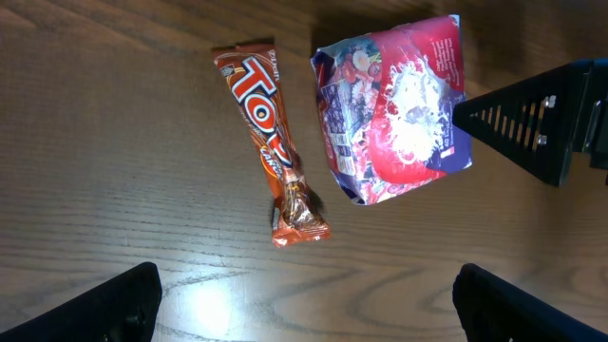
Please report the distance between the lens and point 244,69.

9.2 inches

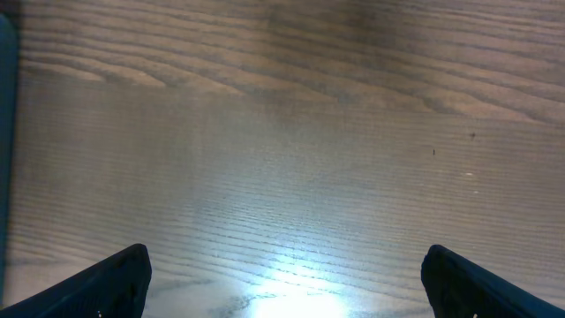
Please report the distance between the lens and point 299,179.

10.6 inches

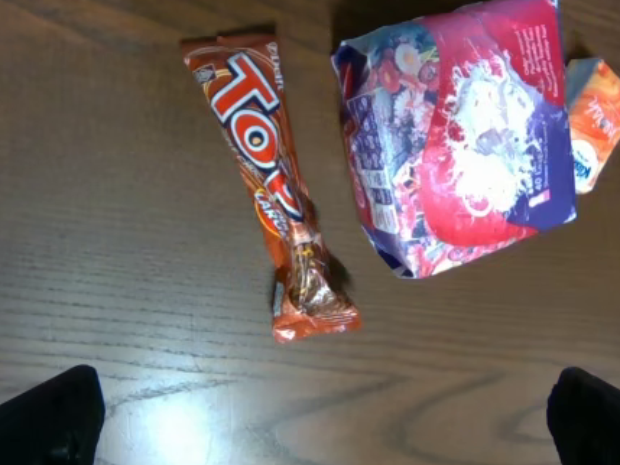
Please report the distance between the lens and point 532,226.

10.4 inches

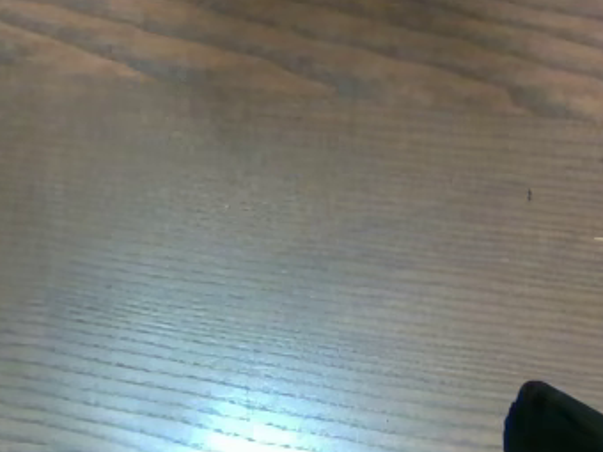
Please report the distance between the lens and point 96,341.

10.5 inches

